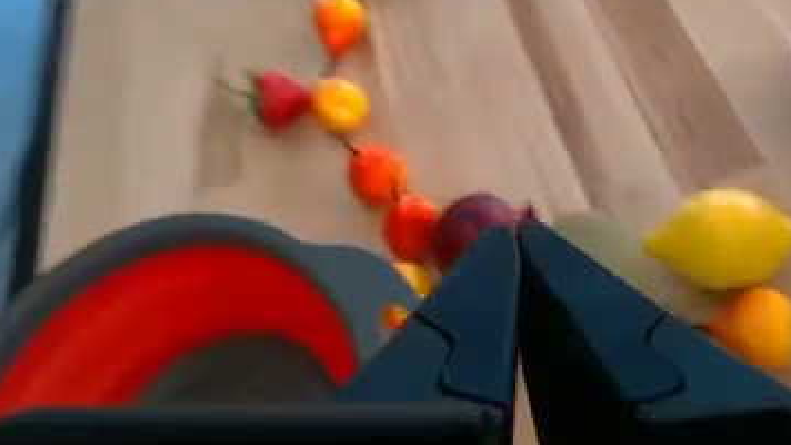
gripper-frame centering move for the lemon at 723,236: right: 10.1 centimeters; down: 9.4 centimeters
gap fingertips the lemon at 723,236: 22.1 centimeters
